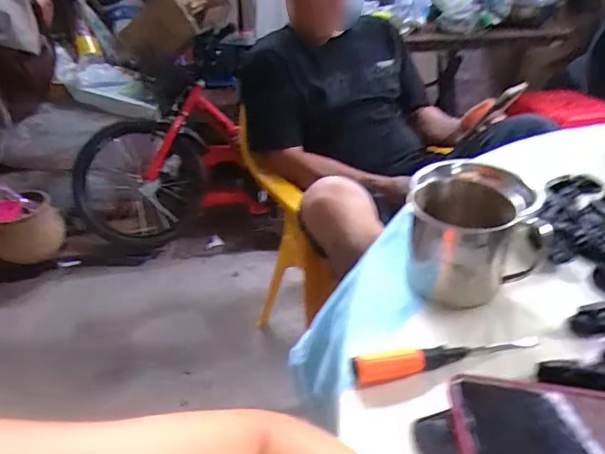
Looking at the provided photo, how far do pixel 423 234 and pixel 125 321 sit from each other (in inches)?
54.20

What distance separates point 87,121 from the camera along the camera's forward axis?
161.2cm

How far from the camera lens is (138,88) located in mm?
1615

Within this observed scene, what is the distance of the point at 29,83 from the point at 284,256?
94.1 centimetres

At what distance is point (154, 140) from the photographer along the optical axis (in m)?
1.672

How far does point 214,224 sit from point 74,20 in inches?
32.19

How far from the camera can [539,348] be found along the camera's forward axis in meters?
0.410

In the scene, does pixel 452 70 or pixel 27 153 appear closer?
pixel 27 153

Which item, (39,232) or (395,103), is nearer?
(395,103)

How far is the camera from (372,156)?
131.1cm

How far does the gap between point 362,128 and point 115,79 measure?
868 mm

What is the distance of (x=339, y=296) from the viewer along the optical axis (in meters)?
0.537

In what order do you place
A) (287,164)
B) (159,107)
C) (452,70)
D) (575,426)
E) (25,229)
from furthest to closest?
(452,70) → (159,107) → (25,229) → (287,164) → (575,426)

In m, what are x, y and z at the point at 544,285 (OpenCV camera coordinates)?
(0.234, 0.057, 0.479)

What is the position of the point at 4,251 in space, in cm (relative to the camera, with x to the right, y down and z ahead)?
(-95.1, 7.9, 152.6)

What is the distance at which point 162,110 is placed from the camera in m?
1.679

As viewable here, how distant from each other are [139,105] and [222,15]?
0.663 m

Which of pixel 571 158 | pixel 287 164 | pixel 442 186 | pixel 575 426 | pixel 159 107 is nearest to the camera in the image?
pixel 575 426

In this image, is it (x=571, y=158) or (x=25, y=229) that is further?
(x=25, y=229)

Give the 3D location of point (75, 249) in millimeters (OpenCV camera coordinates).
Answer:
(-784, 77, 1661)

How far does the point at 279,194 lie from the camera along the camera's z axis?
110.0cm

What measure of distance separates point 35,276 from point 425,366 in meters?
1.571

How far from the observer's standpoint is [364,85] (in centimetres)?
127.8
